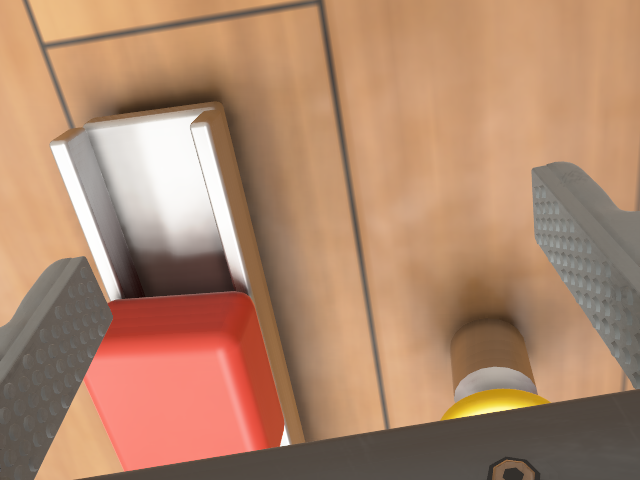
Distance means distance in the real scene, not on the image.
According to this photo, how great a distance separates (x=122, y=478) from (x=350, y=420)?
11.00 inches

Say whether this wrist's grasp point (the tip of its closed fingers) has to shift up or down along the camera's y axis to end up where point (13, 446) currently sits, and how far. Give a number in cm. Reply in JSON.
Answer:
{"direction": "down", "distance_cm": 3.6}

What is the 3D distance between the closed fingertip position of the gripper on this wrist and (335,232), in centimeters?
12.6

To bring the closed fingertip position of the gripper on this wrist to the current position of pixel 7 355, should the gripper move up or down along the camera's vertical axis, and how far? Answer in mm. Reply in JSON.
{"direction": "down", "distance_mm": 21}

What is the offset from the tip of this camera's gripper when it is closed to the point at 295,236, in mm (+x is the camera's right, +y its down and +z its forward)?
(-9, -3, 130)

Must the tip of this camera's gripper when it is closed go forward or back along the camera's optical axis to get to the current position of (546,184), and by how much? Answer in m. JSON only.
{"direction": "back", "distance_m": 0.019}

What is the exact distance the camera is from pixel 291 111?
25.4 cm

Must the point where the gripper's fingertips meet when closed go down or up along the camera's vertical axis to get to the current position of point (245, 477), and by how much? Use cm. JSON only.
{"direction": "down", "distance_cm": 2.3}

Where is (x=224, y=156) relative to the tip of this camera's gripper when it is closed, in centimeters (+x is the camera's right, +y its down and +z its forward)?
(-3.4, -3.4, 8.2)

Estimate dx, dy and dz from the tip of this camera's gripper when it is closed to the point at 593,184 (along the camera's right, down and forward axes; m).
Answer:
(0.061, -0.013, -0.024)

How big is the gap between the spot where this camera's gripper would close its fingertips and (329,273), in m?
0.138

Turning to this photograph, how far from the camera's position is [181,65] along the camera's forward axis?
0.821 ft

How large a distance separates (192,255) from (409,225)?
9.8 centimetres

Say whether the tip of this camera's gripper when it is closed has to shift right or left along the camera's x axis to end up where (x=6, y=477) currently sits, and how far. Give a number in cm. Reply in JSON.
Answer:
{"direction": "left", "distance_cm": 5.3}

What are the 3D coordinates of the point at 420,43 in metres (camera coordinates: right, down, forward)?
(0.039, -0.076, 0.234)

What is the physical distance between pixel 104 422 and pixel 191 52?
6.15 inches

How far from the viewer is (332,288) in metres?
0.293

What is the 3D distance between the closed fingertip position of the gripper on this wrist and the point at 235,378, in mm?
98

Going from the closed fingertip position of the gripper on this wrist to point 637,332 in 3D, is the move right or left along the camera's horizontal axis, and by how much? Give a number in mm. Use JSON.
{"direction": "right", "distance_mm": 54}

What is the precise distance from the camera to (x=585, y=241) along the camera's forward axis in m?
0.113
